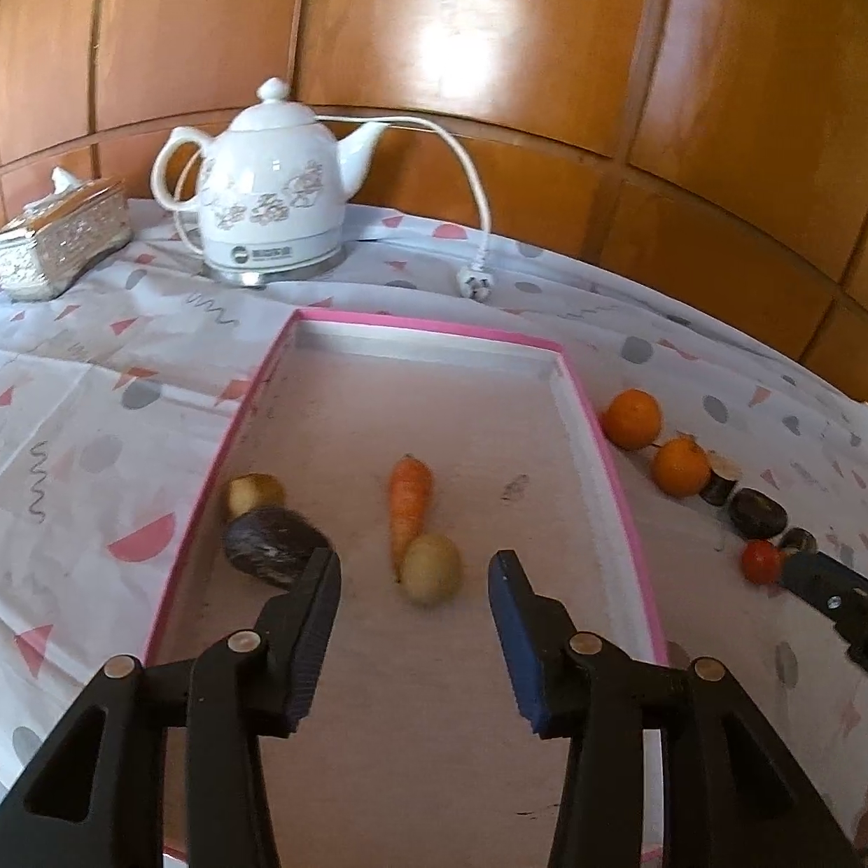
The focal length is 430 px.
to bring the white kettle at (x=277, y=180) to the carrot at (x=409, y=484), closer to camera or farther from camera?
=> closer
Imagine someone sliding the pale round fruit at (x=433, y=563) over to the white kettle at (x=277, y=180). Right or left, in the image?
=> left
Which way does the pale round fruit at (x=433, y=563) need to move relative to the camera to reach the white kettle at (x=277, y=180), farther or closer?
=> farther
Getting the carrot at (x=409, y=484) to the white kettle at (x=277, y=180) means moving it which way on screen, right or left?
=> left
